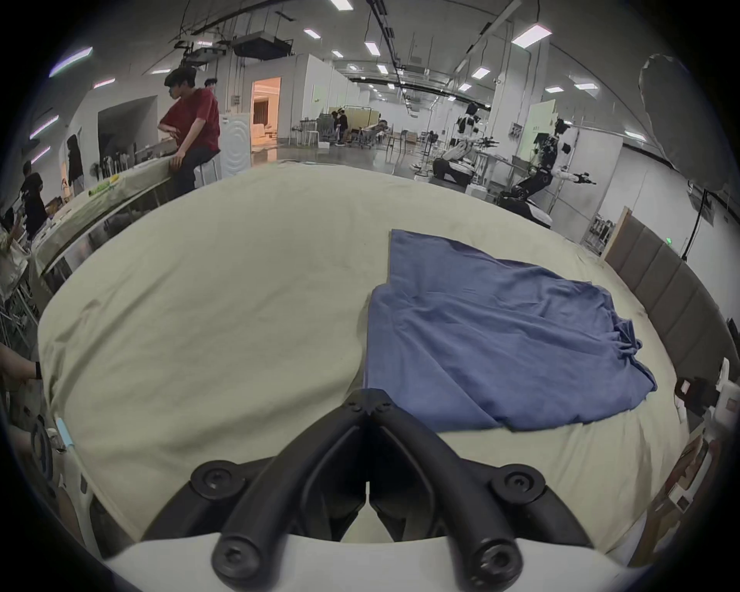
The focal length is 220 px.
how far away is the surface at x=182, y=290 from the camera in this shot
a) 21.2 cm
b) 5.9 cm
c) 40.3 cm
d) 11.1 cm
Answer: a)
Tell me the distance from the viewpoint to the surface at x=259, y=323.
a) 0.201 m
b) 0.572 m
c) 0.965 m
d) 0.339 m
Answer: a)
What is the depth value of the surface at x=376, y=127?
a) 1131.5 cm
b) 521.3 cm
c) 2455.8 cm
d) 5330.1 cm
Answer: b)
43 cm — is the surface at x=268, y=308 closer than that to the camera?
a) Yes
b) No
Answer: a)
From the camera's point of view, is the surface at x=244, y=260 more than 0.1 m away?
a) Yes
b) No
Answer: a)
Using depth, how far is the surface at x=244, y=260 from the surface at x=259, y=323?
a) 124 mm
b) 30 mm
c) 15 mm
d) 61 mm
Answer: a)
